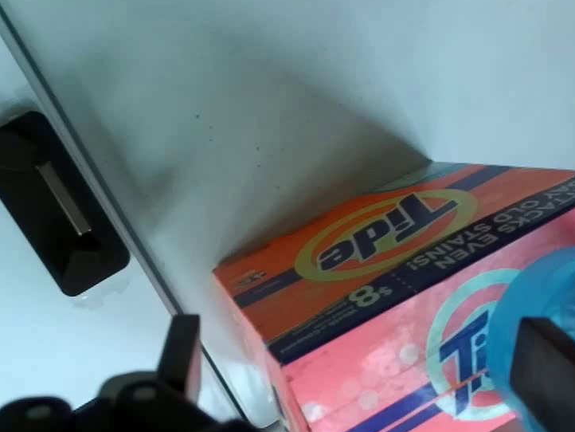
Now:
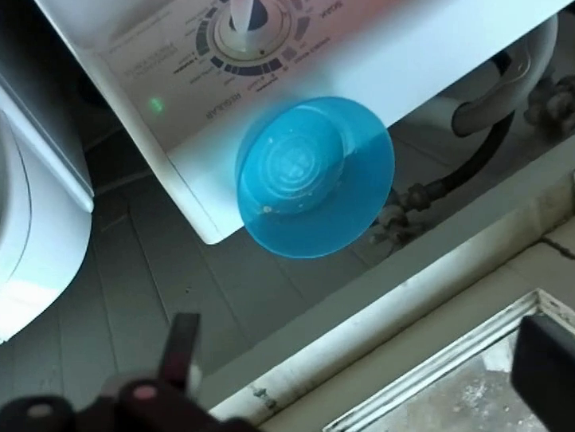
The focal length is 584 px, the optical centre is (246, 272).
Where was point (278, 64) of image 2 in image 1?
out of view
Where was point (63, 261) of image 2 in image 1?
out of view
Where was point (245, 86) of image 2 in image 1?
out of view
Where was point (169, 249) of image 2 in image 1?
out of view
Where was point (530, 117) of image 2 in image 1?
out of view
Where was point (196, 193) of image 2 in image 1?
out of view
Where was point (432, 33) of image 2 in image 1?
out of view
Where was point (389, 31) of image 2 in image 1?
out of view
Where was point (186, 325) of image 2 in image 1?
on the gripper
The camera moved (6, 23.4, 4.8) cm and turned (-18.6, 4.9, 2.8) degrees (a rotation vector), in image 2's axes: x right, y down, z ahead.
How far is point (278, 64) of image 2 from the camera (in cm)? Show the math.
In image 1: out of view, so can't triangulate
Estimated depth ≈ 45.9 cm
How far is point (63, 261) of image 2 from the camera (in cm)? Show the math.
In image 1: out of view, so can't triangulate
Estimated depth ≈ 55.3 cm
